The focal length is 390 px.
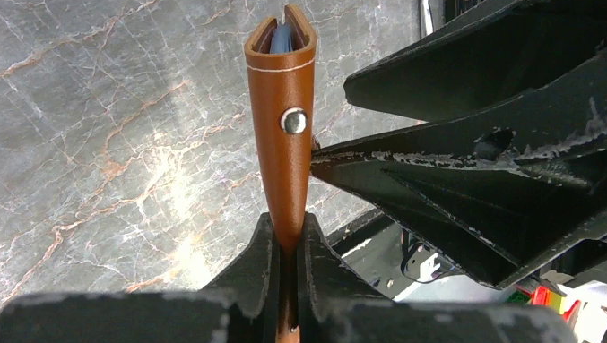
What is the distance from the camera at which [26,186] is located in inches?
8.00

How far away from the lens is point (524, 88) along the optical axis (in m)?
0.135

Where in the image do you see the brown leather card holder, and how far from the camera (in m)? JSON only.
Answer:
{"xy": [282, 111], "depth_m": 0.091}

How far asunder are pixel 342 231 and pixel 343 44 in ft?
0.584

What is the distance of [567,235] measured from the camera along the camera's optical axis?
0.092m

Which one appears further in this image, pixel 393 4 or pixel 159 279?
pixel 393 4

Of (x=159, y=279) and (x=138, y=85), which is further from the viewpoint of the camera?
(x=159, y=279)

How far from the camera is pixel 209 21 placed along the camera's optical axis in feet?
0.777

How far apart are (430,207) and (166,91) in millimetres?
172

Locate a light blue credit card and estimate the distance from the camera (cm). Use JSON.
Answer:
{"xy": [277, 38], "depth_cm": 9.7}

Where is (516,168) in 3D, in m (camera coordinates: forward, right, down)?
(0.086, 0.047, -0.001)

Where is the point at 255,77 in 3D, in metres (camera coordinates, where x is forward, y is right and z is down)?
(0.089, -0.011, -0.021)

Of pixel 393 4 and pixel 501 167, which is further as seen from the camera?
pixel 393 4

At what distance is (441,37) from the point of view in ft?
0.439

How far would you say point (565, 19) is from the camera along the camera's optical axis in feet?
0.365

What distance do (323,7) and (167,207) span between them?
18.1cm

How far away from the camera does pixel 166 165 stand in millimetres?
249

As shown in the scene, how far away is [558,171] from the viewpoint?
8.4cm

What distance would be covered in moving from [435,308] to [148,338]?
2.4cm
